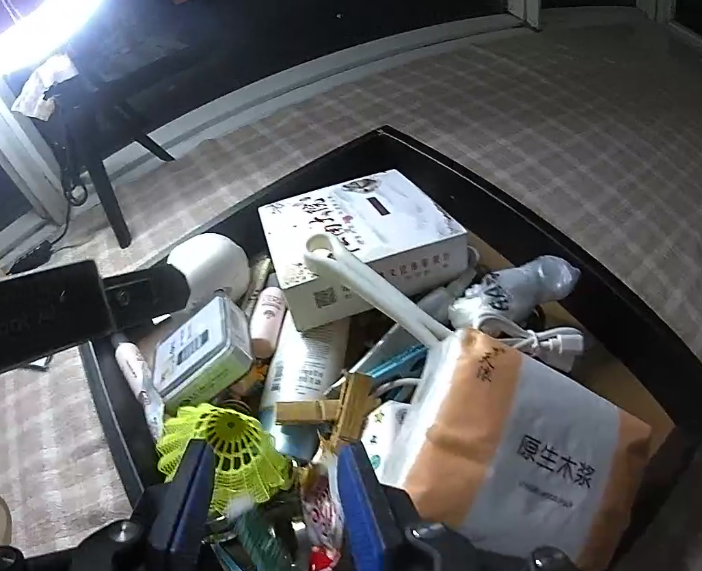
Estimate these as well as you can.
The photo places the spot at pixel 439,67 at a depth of 0.532 meters.
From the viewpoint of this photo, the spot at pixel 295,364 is 0.236 meters away.
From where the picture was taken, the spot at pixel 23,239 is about 0.418 meters away.
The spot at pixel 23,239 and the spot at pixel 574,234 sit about 0.610 meters from each other.
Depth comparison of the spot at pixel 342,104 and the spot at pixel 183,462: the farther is the spot at pixel 342,104.
